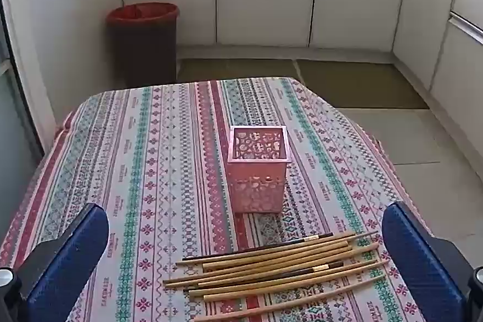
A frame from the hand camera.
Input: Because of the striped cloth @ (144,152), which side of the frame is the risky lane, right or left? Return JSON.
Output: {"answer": "left"}
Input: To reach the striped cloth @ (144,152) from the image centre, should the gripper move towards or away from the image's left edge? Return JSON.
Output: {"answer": "towards"}
